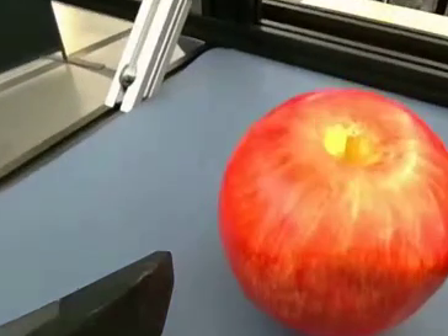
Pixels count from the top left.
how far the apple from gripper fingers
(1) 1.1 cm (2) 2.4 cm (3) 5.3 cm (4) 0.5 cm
2
